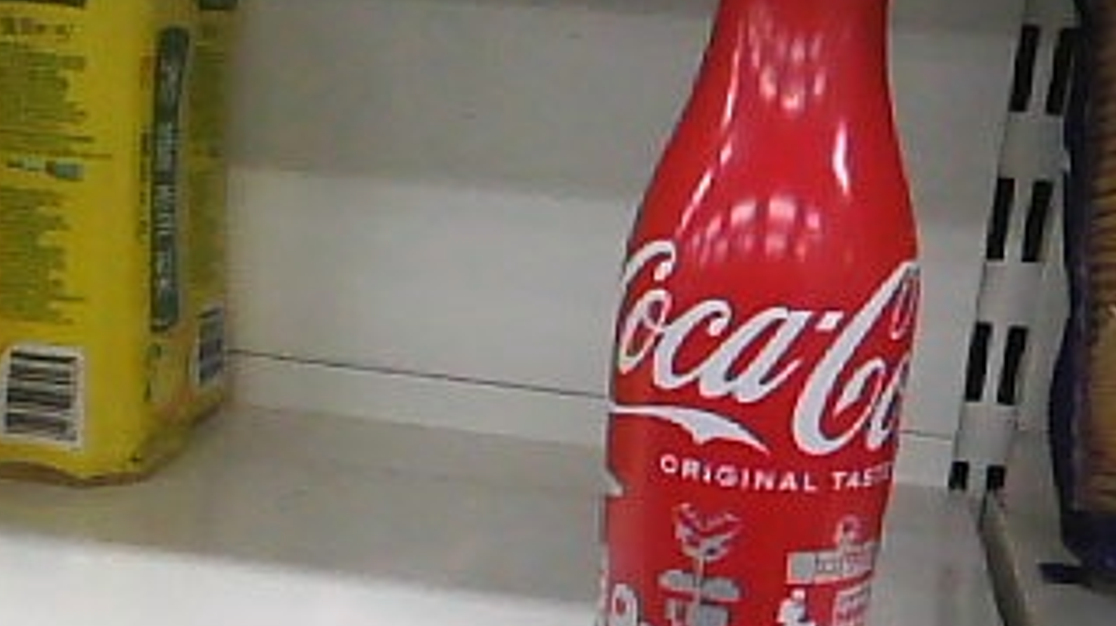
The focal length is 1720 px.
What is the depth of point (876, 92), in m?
0.282
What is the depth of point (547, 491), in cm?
56.1
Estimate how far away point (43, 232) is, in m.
0.507
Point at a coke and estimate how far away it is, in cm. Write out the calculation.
Position in the image: (764, 323)
Endpoints: (618, 330), (906, 369)
Size in the image = √((906 - 618)² + (369 - 330)²) = 291 px
Actual size ≈ 4.9 cm
Depth = focal length · actual size / size in the image = 1720 · 4.9 / 291 = 29.0 cm
